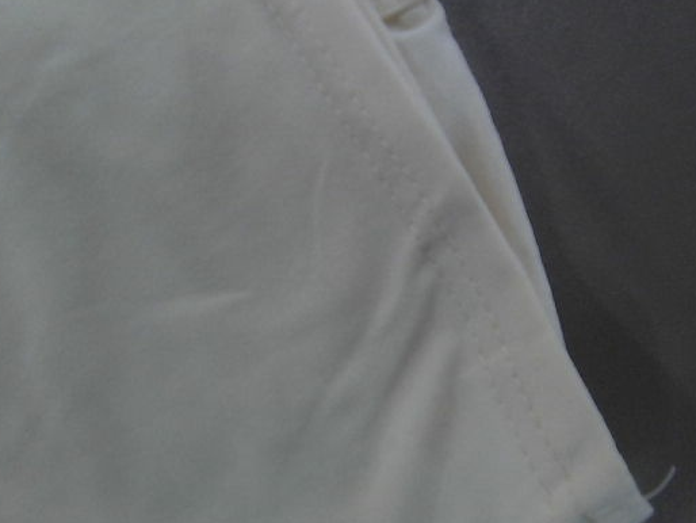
Q: Roughly how far is the spot at pixel (x=187, y=41) from the spot at pixel (x=301, y=362) in the actual scene?
A: about 0.081 m
Q: What's the camera depth reading for the spot at pixel (x=100, y=10)?
A: about 0.151 m
Q: How far away from the viewer does the spot at pixel (x=301, y=362) sit?
A: about 0.148 m
Q: At what distance from the camera does the spot at pixel (x=524, y=446) appear?
A: about 0.142 m
Q: What distance separates the spot at pixel (x=252, y=424) from the camera?
A: about 0.149 m
